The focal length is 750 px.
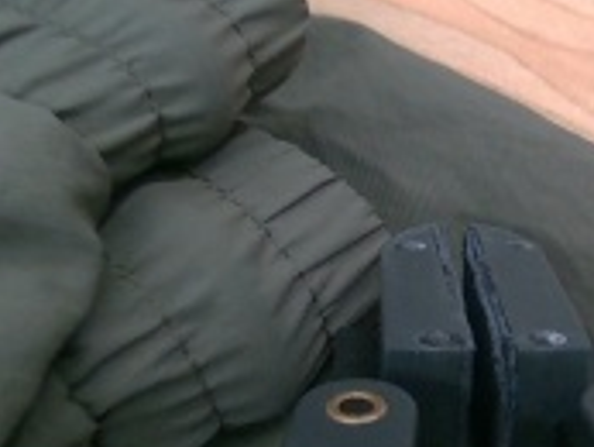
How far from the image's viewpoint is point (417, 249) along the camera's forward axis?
9.9cm

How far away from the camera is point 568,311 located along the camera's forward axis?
8.0 centimetres

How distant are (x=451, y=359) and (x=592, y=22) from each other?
11.0 centimetres

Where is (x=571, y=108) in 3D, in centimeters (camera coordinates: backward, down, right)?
(-15.0, -2.4, 5.7)

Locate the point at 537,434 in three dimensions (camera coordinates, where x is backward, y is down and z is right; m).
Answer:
(-0.075, 0.022, 0.025)

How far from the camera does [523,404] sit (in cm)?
7.5

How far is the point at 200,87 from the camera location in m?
0.121

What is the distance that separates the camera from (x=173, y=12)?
0.126 meters

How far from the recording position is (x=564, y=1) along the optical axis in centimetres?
16.2

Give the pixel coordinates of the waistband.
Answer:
(183, 259)

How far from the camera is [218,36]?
0.408ft

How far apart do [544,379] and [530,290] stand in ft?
0.042

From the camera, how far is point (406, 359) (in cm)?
7.9
